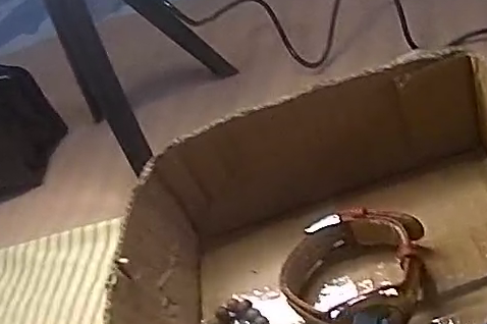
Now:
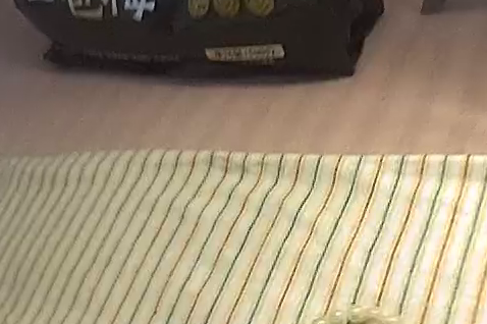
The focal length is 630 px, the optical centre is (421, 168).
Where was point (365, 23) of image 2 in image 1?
[50, 143]
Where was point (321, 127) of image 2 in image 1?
[16, 227]
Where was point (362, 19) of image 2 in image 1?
[47, 141]
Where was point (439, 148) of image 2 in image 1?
[79, 225]
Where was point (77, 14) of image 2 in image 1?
out of view
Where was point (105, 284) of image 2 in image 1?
out of view
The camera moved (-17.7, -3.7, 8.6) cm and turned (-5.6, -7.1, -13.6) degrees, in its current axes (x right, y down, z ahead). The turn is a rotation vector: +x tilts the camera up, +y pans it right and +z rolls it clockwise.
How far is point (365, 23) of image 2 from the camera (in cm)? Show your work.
Same point in image 1: (50, 143)
Lens distortion: too large to triangulate
Depth by eye ≈ 33.9 cm
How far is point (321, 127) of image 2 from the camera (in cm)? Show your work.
Same point in image 1: (16, 227)
Lens distortion: too large to triangulate
Depth by eye ≈ 30.7 cm
